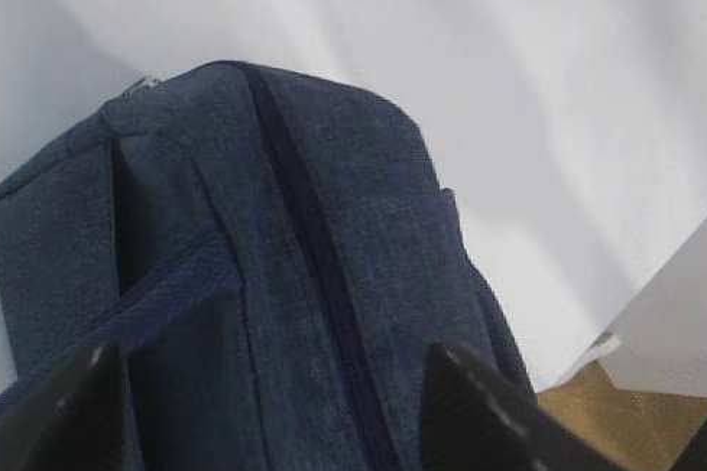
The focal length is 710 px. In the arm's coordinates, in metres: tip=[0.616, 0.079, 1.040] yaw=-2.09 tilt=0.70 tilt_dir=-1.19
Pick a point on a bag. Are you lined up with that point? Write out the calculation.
Bag: at (376, 246)
Going straight down, the gripper lands at: (24, 356)
Error right in the image ~ 0.071 m
Error up in the image ~ 0.039 m
Image right, in the arm's axes = (cos(yaw), sin(yaw)) = (cos(-2.09), sin(-2.09)) = (-0.496, -0.868)
Image up, in the arm's axes = (-sin(yaw), cos(yaw)) = (0.868, -0.496)
Move = error right * image right + error up * image up = 0.071 * (-0.496, -0.868) + 0.039 * (0.868, -0.496) = (-0.001, -0.081) m
Target = tip + move = (0.616, 0.079) + (-0.001, -0.081) = (0.615, -0.002) m
Length of the move = sqrt((-0.001)**2 + (-0.081)**2) = 0.081 m
Lined up (within 0.02 m)? 0.081 >= 0.02, so no
